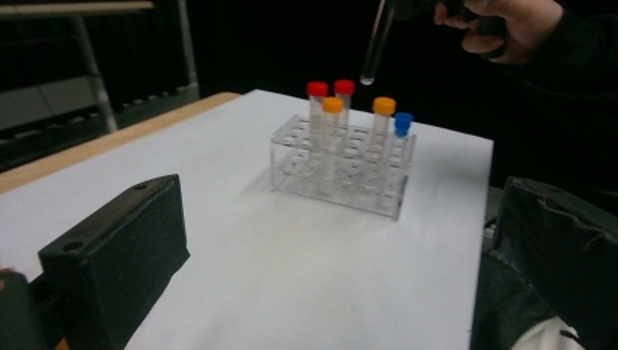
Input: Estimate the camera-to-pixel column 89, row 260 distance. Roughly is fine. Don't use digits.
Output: five centimetres
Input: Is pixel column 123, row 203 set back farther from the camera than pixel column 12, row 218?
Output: no
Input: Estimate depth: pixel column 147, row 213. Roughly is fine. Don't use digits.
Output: seven centimetres
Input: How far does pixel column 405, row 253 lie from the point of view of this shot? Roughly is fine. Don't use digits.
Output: thirty-one centimetres
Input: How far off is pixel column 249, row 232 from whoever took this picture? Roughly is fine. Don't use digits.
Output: thirty-three centimetres
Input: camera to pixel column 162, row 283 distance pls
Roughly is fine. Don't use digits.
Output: seven centimetres
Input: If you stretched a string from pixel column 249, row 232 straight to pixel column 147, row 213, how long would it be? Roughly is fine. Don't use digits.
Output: twenty-six centimetres
